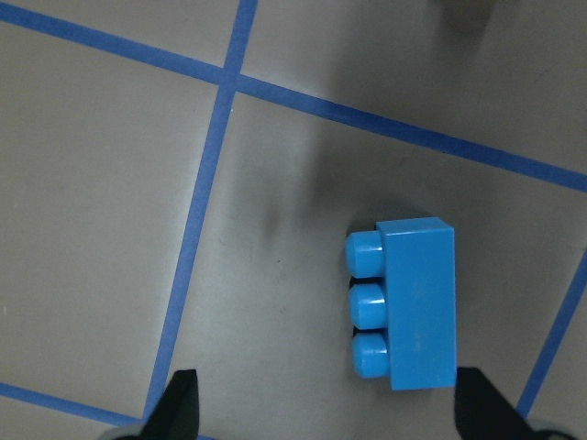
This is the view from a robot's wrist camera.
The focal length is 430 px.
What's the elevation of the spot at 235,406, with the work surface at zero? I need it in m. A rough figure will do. 0.00 meters
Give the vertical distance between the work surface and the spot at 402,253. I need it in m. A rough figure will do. 0.03 meters
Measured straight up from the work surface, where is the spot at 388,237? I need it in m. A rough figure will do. 0.03 meters
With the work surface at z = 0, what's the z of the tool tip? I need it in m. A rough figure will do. 0.11 meters
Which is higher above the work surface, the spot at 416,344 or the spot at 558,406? The spot at 416,344
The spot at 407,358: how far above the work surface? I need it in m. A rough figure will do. 0.03 meters
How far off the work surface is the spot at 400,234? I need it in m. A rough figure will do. 0.03 meters
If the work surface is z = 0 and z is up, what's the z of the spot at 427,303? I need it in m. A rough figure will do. 0.03 meters
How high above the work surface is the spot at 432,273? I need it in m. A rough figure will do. 0.03 meters
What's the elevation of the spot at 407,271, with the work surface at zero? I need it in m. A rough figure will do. 0.03 meters
